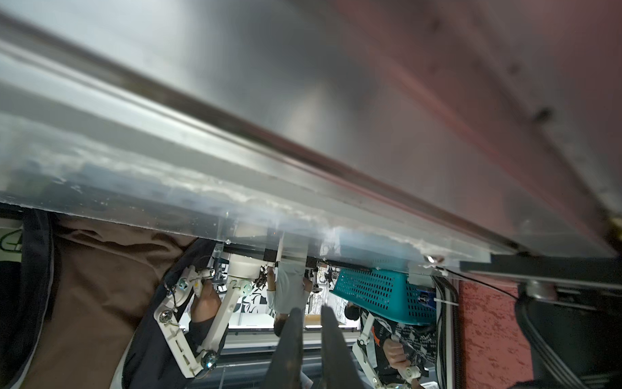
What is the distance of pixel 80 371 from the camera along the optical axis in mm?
477

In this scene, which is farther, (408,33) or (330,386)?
(330,386)

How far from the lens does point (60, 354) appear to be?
47.5 cm

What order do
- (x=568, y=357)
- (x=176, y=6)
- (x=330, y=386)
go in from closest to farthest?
1. (x=176, y=6)
2. (x=330, y=386)
3. (x=568, y=357)

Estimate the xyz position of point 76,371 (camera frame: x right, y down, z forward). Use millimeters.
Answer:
(-487, 342, 476)

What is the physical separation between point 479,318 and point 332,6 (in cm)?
66.1

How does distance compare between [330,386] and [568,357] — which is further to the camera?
[568,357]

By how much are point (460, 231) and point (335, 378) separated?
0.087 m

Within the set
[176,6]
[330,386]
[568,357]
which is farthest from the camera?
[568,357]

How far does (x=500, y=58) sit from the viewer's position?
4.4 centimetres

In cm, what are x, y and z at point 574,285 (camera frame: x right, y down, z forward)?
(14.0, 4.5, 12.1)

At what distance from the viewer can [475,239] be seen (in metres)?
0.118

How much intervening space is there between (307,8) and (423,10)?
0.063 ft

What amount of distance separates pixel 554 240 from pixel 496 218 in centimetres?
1.8

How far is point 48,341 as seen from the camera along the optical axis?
476mm

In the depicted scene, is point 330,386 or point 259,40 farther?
point 330,386

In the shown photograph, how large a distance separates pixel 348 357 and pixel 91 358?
70.2 cm

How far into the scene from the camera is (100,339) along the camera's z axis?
50.8 centimetres

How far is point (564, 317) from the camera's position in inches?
4.84

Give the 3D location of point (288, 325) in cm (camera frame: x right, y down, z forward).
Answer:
(-0.8, 4.4, 8.2)

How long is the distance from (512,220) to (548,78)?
0.234 ft

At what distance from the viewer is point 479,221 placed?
0.102 m

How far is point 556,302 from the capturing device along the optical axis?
0.413 ft
